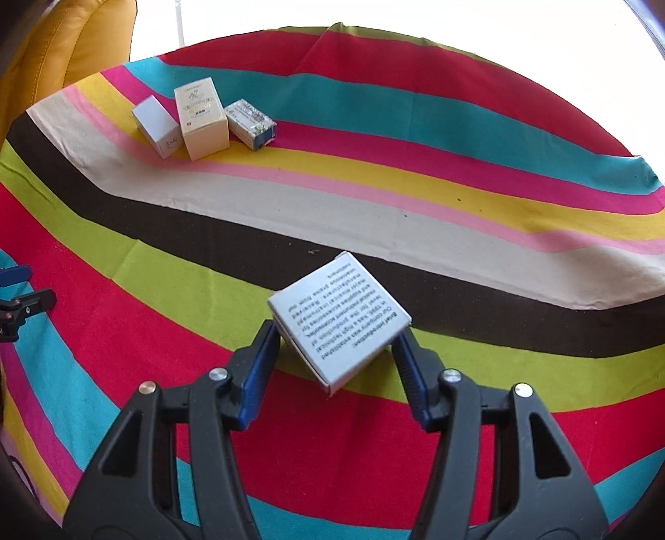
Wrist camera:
Question: Is the distance from the camera to the surface at (450, 348) smaller than the distance from the camera to the surface at (294, 460)?
Answer: Nope.

Question: I'd like to know how much farther the surface at (405, 441) is than the surface at (432, 372) from where the camera is.
Answer: About 2.3 centimetres.

Question: For this image, is the camera closer to the surface at (151, 273) or not, when compared with the surface at (312, 111)?
Answer: Yep.

Question: The surface at (353, 176): more than 60 centimetres from the lens or not?
Answer: Nope.

Question: What is the distance between the surface at (450, 348) and the surface at (432, 372), measured point to point?
Answer: 6.5 centimetres or so.

Question: Straight-line distance, the surface at (312, 111) to the surface at (405, 441)?
Answer: Looks like 29.6 centimetres.

